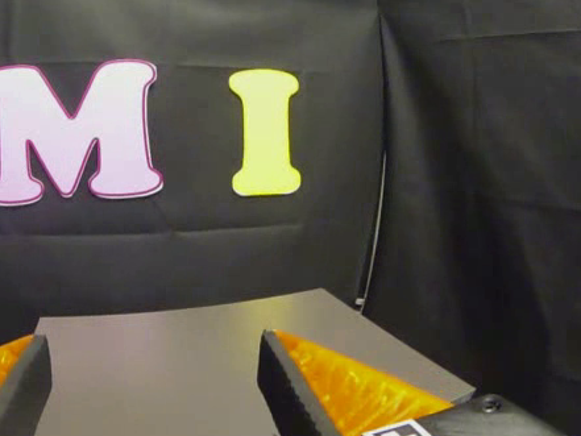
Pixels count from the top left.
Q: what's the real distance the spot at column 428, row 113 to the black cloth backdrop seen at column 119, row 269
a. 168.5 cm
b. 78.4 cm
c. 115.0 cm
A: b
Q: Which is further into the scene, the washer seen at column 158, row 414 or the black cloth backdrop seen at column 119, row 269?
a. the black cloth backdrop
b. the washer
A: a
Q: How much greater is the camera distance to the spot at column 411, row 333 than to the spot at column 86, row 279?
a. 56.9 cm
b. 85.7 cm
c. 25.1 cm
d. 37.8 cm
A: c
